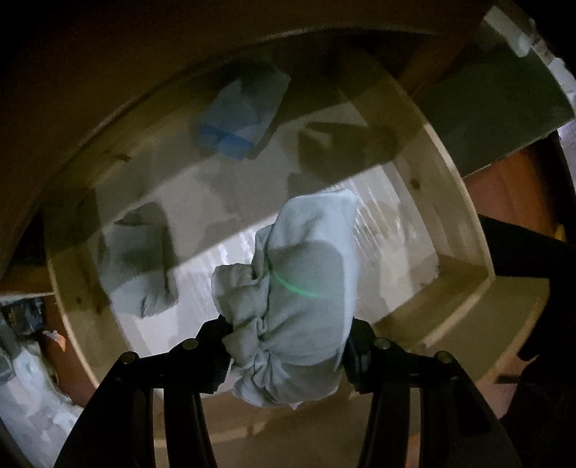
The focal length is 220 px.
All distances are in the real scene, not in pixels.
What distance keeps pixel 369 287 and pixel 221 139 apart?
0.674ft

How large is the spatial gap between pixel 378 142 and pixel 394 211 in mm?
78

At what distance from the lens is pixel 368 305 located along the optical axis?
0.647ft

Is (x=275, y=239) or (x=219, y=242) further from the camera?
(x=219, y=242)

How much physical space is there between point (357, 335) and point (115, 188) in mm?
275

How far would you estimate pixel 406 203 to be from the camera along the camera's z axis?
7.97 inches

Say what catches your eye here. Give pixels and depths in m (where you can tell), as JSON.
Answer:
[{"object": "dark sleeve", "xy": [545, 393]}, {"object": "bunched pale grey-white underwear", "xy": [299, 288], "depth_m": 0.085}, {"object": "open wooden drawer", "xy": [450, 187], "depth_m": 0.166}]

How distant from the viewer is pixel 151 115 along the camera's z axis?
168 millimetres

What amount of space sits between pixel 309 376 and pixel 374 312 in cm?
14.0

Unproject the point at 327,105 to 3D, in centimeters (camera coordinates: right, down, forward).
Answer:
(4.5, -15.5, 20.8)

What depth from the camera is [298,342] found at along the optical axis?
0.08m

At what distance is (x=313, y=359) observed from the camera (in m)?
0.08

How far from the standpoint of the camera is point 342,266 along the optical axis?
85 millimetres

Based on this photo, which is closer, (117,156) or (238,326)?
(238,326)

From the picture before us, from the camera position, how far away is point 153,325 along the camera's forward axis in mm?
189

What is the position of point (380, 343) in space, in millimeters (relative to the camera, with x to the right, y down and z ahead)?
(36, 38, 75)

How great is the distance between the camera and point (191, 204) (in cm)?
19.8
